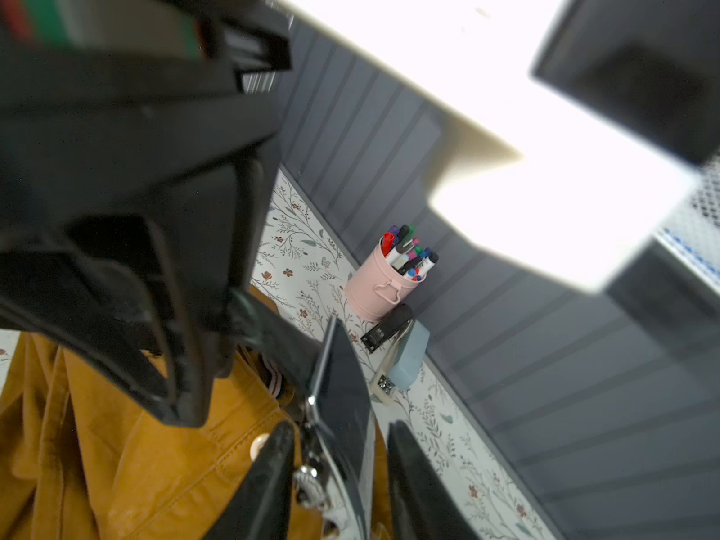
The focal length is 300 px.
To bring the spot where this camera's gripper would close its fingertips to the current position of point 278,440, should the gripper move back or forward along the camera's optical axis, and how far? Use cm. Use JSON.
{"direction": "back", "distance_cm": 1.8}

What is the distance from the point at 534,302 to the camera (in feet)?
1.516

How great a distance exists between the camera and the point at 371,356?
1.617 feet

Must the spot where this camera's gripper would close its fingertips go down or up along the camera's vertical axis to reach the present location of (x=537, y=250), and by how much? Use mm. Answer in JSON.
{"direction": "up", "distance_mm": 52}

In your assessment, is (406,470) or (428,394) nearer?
(406,470)

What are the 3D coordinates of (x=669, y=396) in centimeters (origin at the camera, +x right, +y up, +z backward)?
(37.7, -14.4, -39.4)

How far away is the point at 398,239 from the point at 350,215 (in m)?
0.186

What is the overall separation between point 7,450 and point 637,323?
63.2 cm

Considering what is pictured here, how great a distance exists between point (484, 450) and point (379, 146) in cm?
51.9

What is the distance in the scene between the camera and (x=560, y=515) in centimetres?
50.2

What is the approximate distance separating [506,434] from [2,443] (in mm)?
615

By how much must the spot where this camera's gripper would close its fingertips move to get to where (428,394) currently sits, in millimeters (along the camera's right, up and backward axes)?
(117, -143, -415)

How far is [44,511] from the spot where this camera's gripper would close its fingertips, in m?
0.248

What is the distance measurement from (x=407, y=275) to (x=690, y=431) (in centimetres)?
37.6

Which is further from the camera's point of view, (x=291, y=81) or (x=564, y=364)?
(x=291, y=81)

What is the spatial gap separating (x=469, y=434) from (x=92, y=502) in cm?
48.7

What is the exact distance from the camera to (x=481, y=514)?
0.434 meters

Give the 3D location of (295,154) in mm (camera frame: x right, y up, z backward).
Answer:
(-154, 254, -700)

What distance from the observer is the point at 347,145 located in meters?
0.607

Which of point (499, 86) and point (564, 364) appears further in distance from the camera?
point (564, 364)

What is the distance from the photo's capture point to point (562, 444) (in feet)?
1.573

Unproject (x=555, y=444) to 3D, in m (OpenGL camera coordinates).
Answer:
(0.298, -0.248, -0.485)

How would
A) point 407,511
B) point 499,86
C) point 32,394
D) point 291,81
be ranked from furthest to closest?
point 291,81, point 32,394, point 407,511, point 499,86

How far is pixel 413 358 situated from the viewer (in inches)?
17.74

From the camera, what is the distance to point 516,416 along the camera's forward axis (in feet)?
1.683

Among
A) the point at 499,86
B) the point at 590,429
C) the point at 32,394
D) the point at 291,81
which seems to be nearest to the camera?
the point at 499,86

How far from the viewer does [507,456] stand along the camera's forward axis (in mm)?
535
